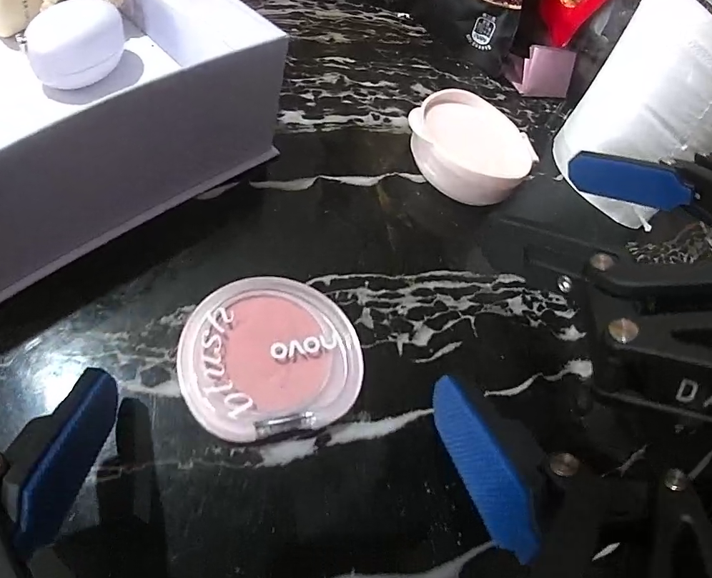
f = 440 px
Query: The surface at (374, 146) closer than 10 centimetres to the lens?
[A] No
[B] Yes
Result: [A]
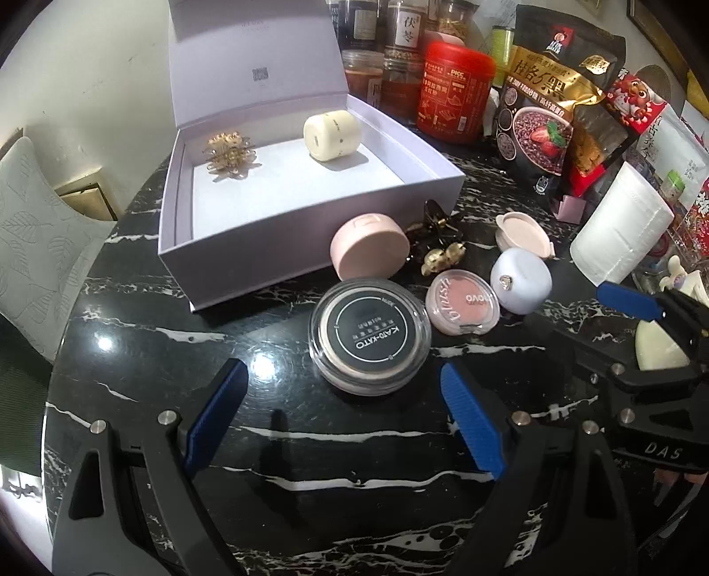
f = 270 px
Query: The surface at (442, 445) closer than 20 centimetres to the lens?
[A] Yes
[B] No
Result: [A]
